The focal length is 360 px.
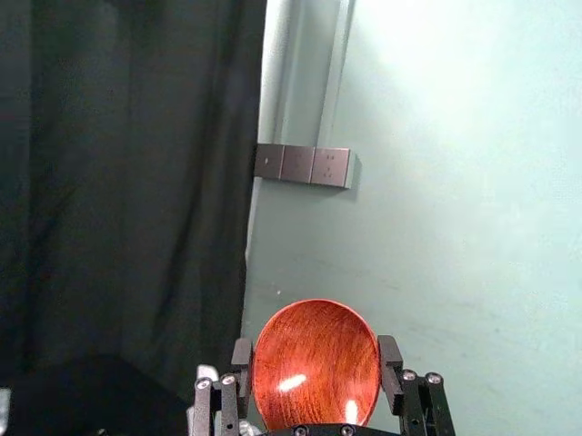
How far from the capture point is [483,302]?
0.68m

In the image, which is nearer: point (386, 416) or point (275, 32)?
point (386, 416)

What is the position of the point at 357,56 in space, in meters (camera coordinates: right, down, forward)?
(0.154, -0.371, 0.815)

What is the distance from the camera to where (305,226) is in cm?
89.3

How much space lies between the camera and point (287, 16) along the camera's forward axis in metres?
0.89

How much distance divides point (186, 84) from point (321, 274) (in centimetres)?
54.2

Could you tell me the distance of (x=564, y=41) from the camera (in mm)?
609

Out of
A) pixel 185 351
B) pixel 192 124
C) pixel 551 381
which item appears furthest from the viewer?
pixel 185 351

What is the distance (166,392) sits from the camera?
725mm

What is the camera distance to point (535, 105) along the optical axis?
0.63m

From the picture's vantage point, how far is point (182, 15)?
0.77 meters

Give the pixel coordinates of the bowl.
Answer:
(316, 363)

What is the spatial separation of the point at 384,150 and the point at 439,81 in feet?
0.57

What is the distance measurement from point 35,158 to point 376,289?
722 millimetres

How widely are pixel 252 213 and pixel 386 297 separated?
41.3cm

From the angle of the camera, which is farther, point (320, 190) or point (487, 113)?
point (320, 190)

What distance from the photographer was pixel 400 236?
76.5 centimetres

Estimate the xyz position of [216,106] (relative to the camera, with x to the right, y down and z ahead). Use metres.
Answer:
(-0.179, -0.274, 0.869)
